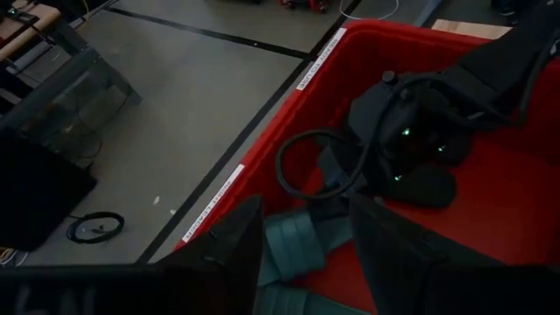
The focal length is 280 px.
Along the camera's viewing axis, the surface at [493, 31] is 68.7 centimeters out.
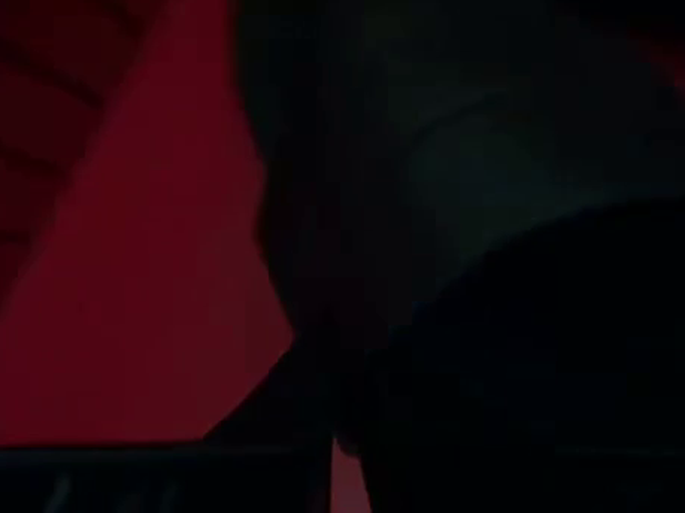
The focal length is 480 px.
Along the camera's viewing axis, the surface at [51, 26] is 14.9 centimeters out.
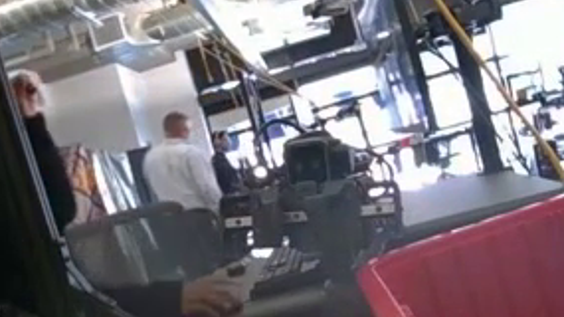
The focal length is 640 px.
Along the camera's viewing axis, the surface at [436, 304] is 58.3 centimeters out.
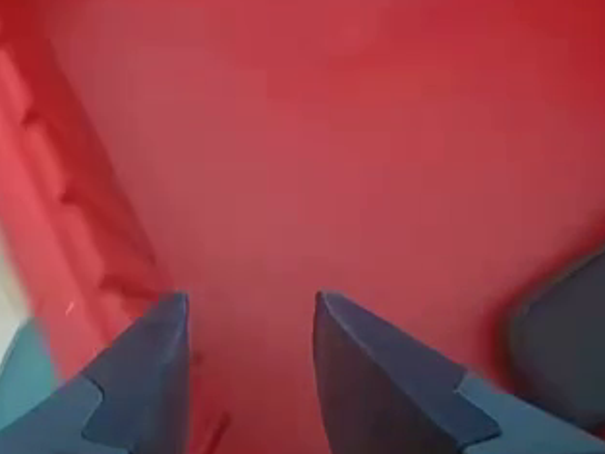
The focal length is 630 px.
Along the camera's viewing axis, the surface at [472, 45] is 42.7 centimeters out.
